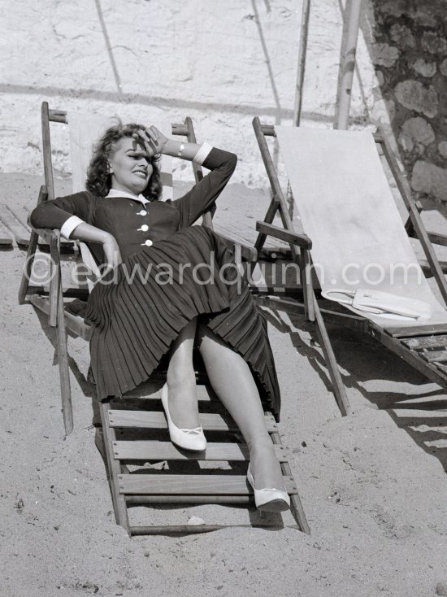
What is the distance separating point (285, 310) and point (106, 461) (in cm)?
145

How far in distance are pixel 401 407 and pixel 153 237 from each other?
132 centimetres

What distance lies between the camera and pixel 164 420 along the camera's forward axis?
9.27 ft

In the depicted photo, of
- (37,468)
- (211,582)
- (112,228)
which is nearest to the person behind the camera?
(211,582)

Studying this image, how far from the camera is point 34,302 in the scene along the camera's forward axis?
3736 millimetres

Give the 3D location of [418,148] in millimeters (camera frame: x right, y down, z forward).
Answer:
(1509, -1158, 6074)

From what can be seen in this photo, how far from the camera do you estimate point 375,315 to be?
354cm

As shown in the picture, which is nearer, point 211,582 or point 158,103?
point 211,582

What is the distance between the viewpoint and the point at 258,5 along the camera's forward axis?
566 cm

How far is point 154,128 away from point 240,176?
219cm

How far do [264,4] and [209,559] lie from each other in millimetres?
4415

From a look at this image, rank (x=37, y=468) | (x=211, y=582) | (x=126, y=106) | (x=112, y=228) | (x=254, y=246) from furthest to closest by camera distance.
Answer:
1. (x=126, y=106)
2. (x=254, y=246)
3. (x=112, y=228)
4. (x=37, y=468)
5. (x=211, y=582)

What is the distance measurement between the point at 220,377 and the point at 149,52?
3.36 metres

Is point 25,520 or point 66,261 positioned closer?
point 25,520

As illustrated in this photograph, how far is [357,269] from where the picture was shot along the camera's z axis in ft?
13.0

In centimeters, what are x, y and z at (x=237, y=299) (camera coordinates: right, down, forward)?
(5, 0, 291)

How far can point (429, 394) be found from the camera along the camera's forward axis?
3662 millimetres

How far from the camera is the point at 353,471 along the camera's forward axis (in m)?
2.98

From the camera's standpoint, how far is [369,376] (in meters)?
3.81

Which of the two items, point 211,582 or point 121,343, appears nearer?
point 211,582

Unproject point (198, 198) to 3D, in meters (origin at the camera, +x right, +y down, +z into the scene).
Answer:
(-0.11, -0.45, 3.56)

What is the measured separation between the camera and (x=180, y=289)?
2.78m

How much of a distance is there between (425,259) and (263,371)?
2.48m
